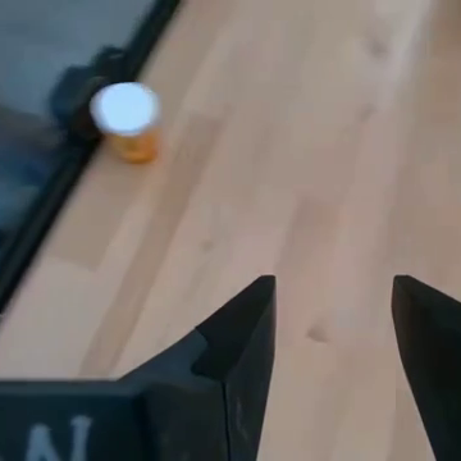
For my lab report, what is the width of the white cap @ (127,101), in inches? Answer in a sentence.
A gripper closing on the white cap @ (127,101) needs an opening of about 2 inches.
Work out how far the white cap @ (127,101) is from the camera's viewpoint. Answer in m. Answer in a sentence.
The white cap @ (127,101) is at a depth of 0.33 meters.
